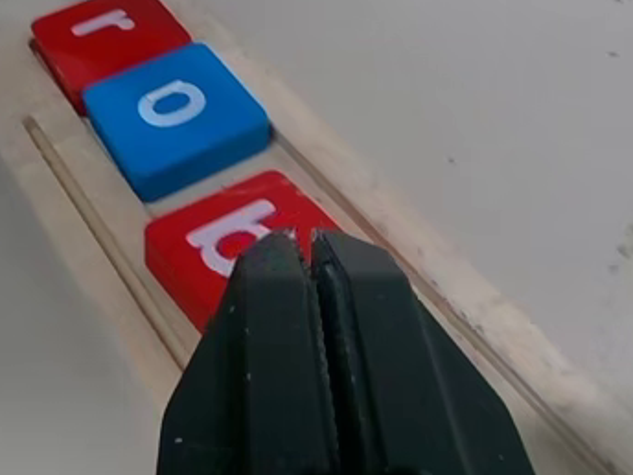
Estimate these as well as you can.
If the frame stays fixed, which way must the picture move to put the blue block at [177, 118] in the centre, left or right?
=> right
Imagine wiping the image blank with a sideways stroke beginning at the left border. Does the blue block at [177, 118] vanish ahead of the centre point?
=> yes
